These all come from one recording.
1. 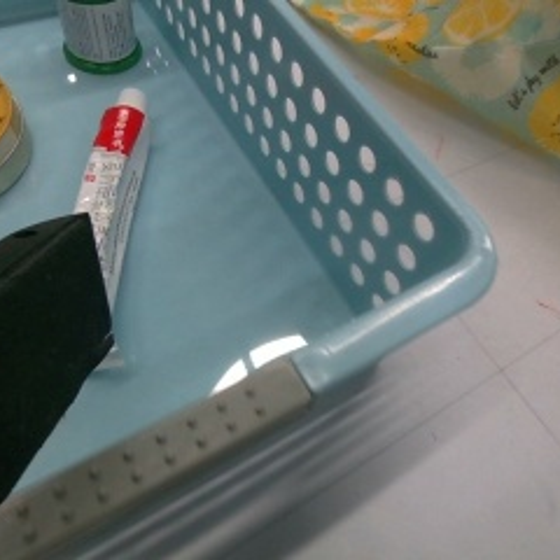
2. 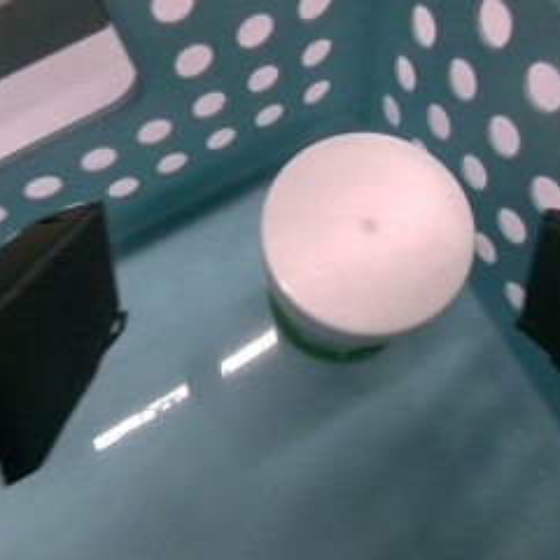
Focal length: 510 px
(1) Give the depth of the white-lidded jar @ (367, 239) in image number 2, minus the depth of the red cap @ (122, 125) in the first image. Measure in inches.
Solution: -4.8 inches
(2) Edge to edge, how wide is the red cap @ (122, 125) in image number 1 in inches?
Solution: 0.6 inches
